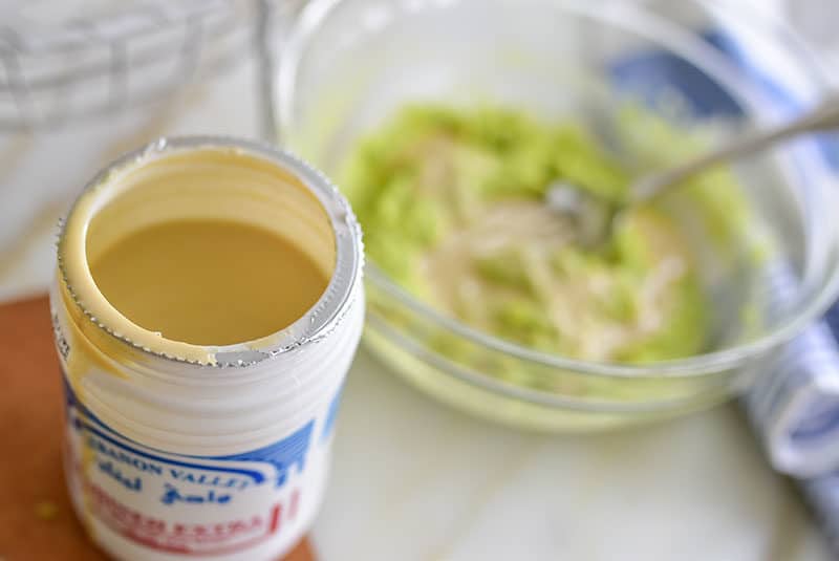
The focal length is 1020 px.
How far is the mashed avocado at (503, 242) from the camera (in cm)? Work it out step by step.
Edge pixels: (342, 180), (704, 300)
Actual size ≈ 24.0 cm
Size in the image = √((704 − 342)² + (300 − 180)²) = 381 px
Distance from the camera = focal length × actual size ÷ size in the image = 1020 × 24.0 ÷ 381 = 64.3 cm
